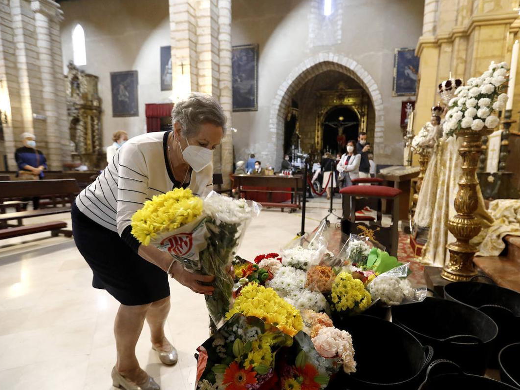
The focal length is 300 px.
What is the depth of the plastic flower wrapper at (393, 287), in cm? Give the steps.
Edges: (366, 287), (409, 269)
Physical span: about 20.1 cm
Apparent span = sqrt((409 - 366)^2 + (287 - 269)^2) = 47 px
Depth = focal length * physical span / apparent span = 300 * 20.1 / 47 = 128.3 cm
